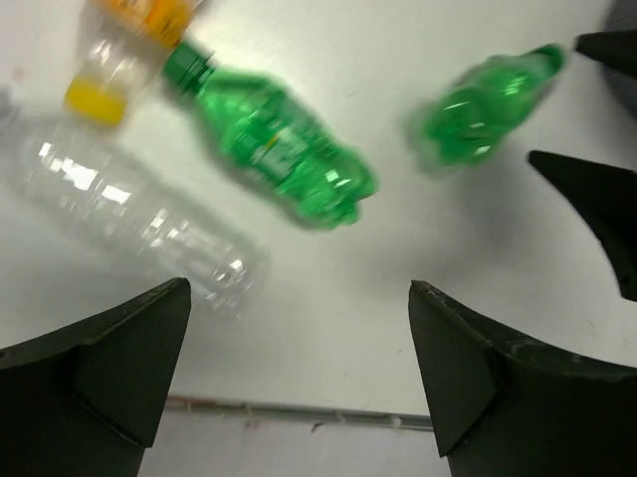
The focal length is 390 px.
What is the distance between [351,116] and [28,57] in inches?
8.80

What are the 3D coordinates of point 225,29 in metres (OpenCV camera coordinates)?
(-0.060, -0.151, 0.273)

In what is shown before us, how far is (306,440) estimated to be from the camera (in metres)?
0.368

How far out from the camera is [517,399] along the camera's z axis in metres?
0.069

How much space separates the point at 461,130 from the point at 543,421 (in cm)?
26.5

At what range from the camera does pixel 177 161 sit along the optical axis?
0.925 ft

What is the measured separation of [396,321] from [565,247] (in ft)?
0.730

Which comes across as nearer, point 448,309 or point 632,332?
point 448,309

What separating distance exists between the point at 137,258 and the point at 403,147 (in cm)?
23.5

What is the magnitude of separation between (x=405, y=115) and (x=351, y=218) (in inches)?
4.47

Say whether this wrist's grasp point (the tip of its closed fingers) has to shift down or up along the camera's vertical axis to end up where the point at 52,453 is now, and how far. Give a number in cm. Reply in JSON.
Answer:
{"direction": "down", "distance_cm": 2.4}

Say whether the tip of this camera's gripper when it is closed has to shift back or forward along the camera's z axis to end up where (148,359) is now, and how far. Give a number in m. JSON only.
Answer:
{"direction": "back", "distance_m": 0.037}

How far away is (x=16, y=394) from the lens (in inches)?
2.49

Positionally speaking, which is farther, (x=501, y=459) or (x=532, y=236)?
(x=532, y=236)

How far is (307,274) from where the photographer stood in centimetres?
33.6

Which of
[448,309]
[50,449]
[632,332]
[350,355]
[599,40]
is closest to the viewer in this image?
[50,449]

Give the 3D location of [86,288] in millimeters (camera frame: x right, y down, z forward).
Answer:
(-162, 34, 280)

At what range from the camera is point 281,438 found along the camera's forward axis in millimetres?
358

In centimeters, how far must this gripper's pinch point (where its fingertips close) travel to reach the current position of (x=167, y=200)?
17.5

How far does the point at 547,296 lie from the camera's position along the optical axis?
44.2 cm

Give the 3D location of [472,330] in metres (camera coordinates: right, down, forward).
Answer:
(0.038, 0.021, 0.092)

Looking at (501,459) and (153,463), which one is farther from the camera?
(153,463)

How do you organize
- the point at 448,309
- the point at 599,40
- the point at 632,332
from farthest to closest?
the point at 632,332 → the point at 599,40 → the point at 448,309

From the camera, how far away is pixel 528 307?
0.435 m

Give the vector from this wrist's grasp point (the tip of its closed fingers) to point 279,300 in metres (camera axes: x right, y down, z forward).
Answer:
(-0.022, 0.033, 0.183)

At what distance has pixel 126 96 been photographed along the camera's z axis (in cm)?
24.5

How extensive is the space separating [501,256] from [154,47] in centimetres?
36.4
